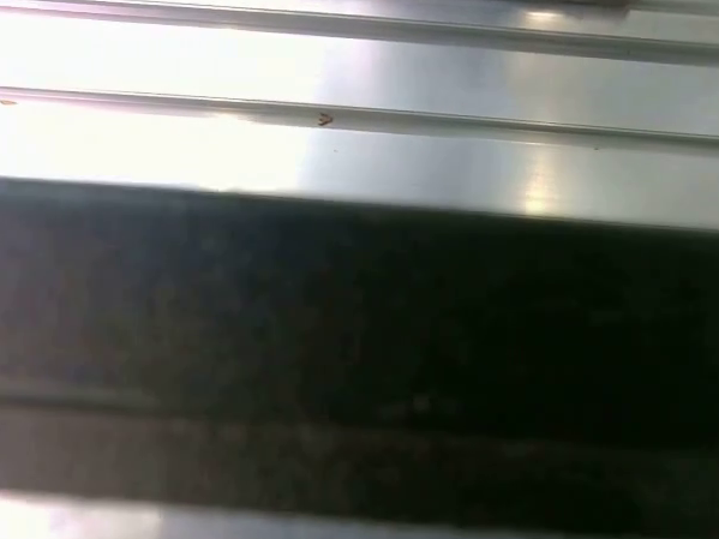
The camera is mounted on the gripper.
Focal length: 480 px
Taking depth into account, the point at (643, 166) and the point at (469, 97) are 7.8cm apart.
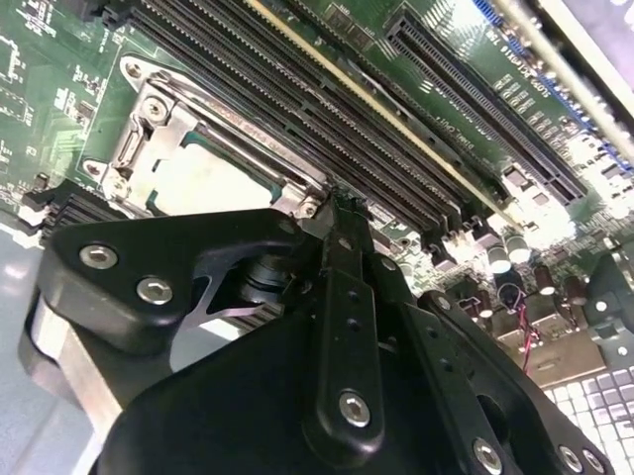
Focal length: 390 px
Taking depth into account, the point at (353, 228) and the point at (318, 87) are 4.8cm apart.
